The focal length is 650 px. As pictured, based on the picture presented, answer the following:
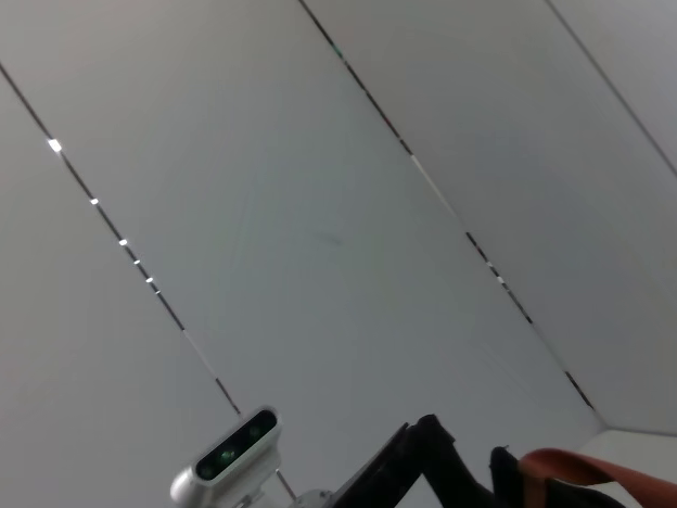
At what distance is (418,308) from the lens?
2.936 ft

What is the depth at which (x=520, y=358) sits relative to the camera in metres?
0.90

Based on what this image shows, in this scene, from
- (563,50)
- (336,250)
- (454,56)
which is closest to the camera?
(563,50)

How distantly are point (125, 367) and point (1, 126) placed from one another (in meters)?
0.34

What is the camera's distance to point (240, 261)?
868 mm

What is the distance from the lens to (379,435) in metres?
0.86

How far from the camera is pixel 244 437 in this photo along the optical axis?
0.46 meters

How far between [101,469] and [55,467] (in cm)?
5.2

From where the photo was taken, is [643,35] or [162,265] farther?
[162,265]

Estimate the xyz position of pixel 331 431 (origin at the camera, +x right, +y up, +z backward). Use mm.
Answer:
(-9, -230, -852)

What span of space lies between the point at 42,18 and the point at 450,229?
603 mm

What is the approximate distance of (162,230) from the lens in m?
0.85

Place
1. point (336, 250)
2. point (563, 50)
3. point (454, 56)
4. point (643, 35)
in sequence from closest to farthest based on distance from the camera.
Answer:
1. point (643, 35)
2. point (563, 50)
3. point (454, 56)
4. point (336, 250)

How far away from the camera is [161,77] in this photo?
0.88 m

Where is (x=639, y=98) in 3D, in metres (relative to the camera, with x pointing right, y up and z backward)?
(0.274, 0.142, -0.603)

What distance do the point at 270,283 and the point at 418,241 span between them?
0.21 metres

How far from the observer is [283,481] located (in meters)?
0.83

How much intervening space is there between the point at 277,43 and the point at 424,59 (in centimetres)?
21.9

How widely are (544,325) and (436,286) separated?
15.0 centimetres

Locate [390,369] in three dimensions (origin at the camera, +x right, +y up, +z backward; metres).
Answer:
(0.069, -0.154, -0.876)

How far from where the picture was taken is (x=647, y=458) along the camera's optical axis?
0.74m

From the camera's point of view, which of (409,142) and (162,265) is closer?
(162,265)
